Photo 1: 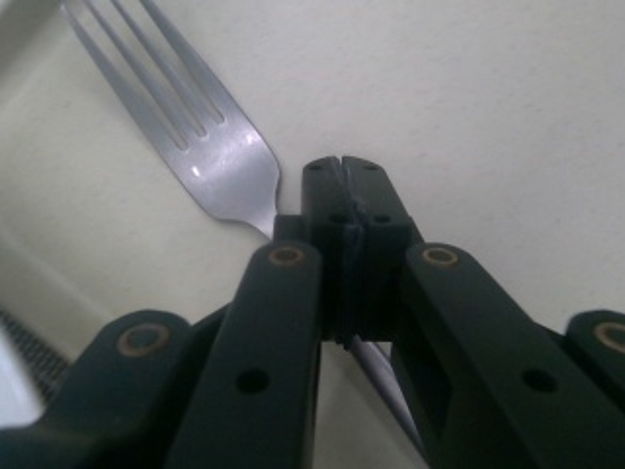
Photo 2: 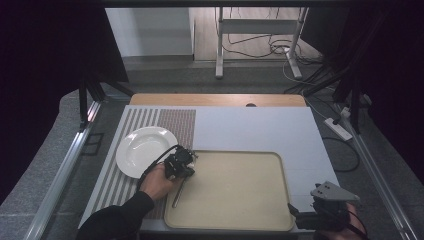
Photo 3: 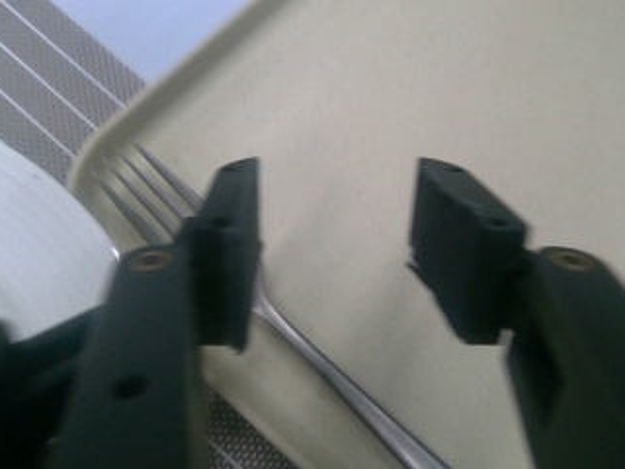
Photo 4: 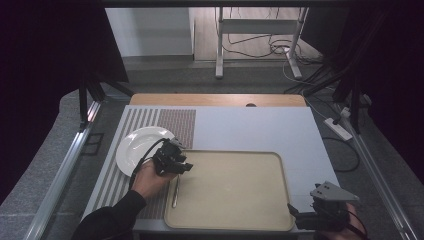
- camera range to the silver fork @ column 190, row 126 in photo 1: 112 mm
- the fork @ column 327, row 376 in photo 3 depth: 139 mm
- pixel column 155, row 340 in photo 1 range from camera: 60 mm
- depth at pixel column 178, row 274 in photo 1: 112 mm
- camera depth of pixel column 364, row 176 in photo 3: 156 mm
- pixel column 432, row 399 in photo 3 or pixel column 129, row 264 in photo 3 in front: pixel column 129, row 264 in photo 3
